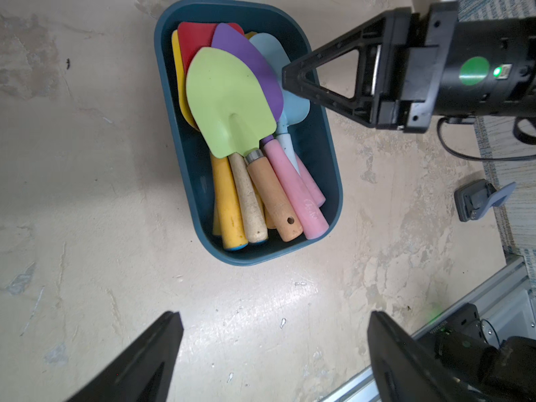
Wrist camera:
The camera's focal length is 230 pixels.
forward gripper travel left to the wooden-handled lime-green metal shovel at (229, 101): 17.3 centimeters.
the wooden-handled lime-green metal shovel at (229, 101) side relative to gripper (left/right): Left.
